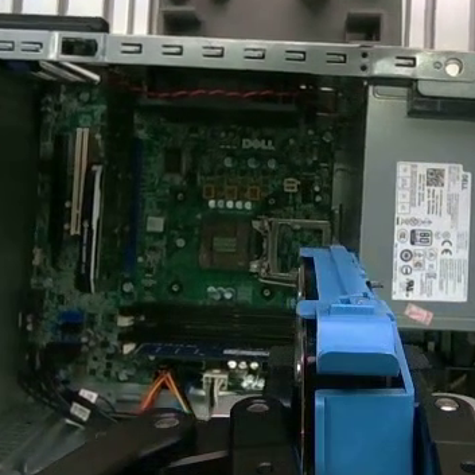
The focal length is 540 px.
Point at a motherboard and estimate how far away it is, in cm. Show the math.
Location: (183, 199)
Edges: (36, 223), (327, 243)
Apparent span = √((327 - 36)² + (243 - 223)²) = 292 px
Actual span ≈ 24.0 cm
Depth = focal length · actual span / apparent span = 540 · 24.0 / 292 = 44.4 cm
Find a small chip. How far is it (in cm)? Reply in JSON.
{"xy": [154, 221], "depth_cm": 43.7}
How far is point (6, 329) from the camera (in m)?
0.392
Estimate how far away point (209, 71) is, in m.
0.293
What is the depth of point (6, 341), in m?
0.394
